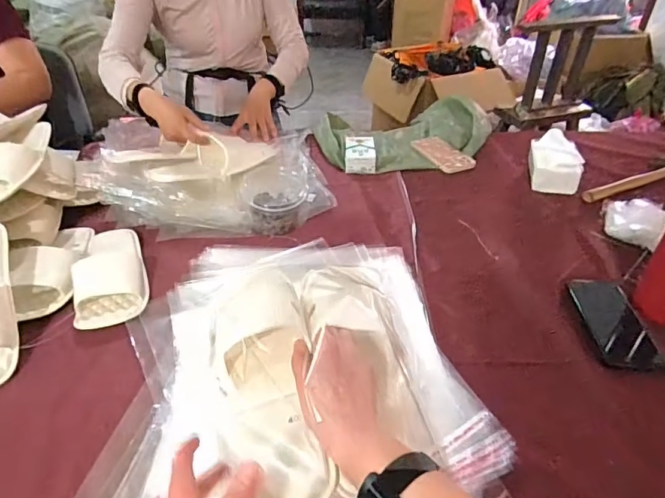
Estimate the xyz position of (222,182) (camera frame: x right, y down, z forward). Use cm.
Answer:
(-21.1, -12.8, 87.9)

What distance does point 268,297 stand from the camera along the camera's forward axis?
615 millimetres

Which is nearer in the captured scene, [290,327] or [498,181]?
[290,327]

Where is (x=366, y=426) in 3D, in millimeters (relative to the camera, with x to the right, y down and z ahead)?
(31, 160, 414)

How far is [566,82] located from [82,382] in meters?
2.070

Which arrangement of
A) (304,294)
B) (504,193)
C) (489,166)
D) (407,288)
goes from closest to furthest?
(304,294)
(407,288)
(504,193)
(489,166)

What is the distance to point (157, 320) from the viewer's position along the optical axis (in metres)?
0.641

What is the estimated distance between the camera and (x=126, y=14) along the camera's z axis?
109.9 centimetres

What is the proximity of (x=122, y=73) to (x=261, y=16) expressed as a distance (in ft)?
1.481

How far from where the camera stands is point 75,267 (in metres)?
0.693

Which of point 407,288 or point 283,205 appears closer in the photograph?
point 407,288

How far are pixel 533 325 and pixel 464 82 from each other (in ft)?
6.122

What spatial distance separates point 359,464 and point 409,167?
0.799m

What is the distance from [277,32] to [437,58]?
1286mm

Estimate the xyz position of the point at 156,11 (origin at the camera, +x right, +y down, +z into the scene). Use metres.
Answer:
(-0.445, -0.600, 1.155)

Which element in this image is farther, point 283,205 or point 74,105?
point 74,105

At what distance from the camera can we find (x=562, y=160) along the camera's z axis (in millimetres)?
979

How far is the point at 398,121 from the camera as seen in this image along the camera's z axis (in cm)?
233.8

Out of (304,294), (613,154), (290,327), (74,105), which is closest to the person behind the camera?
(290,327)

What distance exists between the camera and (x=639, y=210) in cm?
88.3

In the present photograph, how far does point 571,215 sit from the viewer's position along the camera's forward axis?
92.6 centimetres

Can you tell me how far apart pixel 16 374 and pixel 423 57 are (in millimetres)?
2299

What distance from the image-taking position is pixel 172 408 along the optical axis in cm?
53.5
